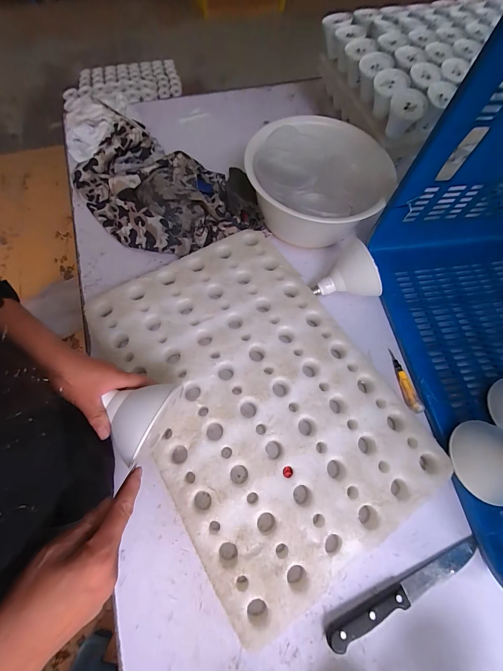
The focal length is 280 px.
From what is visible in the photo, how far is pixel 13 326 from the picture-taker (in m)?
0.30

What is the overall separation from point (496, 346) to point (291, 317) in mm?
381

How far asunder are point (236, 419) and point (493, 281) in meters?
0.58

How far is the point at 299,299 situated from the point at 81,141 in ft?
2.13

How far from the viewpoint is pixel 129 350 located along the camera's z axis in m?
0.47

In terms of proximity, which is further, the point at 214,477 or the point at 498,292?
the point at 498,292

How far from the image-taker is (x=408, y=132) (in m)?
0.54

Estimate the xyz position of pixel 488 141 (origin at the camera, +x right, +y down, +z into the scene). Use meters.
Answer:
(0.333, -0.272, 0.397)

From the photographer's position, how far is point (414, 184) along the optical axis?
453 mm

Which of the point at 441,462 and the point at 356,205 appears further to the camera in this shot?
the point at 356,205

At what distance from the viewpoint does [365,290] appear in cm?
51.7

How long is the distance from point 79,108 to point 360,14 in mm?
634

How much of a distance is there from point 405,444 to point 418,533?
0.13 meters

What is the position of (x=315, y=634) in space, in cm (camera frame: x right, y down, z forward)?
(8.2, 37.9, 35.7)

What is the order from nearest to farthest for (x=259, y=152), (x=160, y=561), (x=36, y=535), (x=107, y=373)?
(x=36, y=535), (x=107, y=373), (x=160, y=561), (x=259, y=152)

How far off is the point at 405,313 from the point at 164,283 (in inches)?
17.99

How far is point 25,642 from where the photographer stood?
0.19 m

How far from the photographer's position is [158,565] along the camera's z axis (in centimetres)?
38.0

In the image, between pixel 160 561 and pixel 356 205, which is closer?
pixel 160 561

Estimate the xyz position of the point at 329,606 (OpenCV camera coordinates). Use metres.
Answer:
(0.103, 0.355, 0.370)

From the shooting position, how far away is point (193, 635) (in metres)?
0.35

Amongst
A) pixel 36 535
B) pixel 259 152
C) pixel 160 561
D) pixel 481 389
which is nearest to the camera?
pixel 36 535

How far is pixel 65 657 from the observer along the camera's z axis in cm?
87.7
